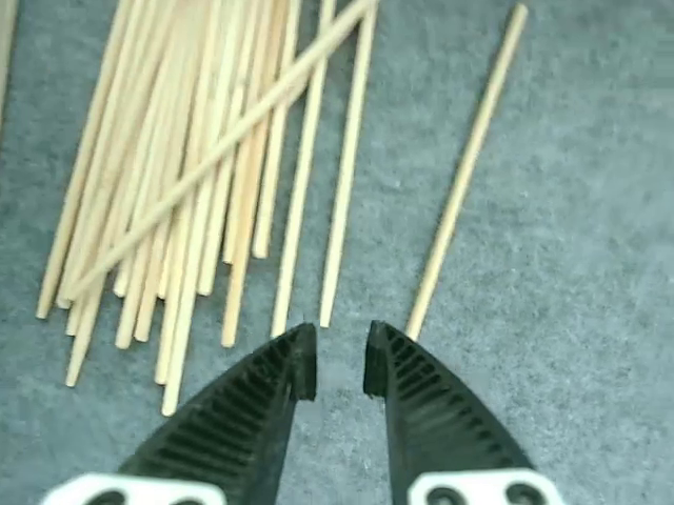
How far is point (369, 59) from me, looking through this camera? [cm] No need to be exact. Roughly 23 centimetres
Is point (419, 389) nearer to the point the photo was taken from than point (139, 95)? Yes
quick q: point (587, 437) under 9 centimetres from the cam? No
How far does the camera sit from point (371, 138)? [cm] No need to be exact. Roughly 23 centimetres
Point (657, 253) — depth? [cm] No need to be exact. Roughly 23 centimetres
